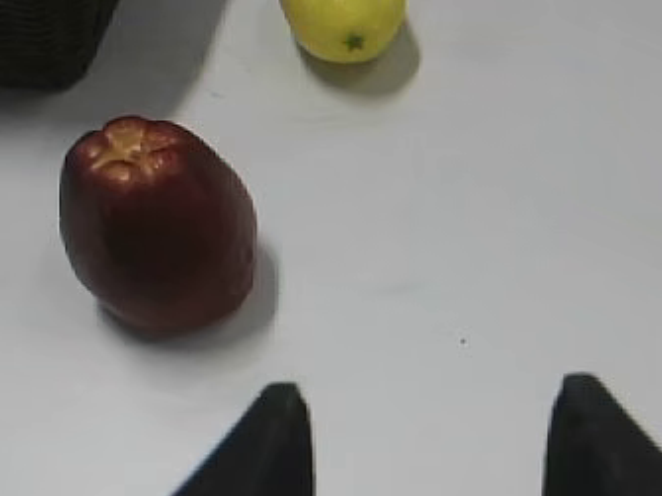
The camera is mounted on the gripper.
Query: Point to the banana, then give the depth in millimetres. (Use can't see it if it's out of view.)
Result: can't see it
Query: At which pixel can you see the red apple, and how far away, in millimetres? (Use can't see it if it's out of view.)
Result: x=159, y=224, 327 millimeters
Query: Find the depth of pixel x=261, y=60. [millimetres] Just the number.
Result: 460
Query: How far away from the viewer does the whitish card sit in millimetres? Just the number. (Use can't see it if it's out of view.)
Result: can't see it
